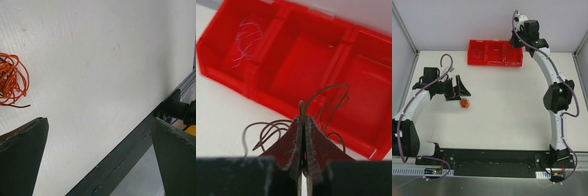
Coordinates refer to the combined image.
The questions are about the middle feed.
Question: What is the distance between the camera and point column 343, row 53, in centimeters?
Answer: 31.1cm

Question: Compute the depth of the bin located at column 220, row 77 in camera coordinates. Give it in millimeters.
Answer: 385mm

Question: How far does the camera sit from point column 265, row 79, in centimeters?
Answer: 37.0cm

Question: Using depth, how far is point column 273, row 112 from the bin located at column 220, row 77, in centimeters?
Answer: 11.7cm

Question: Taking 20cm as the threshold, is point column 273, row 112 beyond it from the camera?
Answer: Yes

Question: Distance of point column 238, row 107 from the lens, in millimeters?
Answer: 410mm

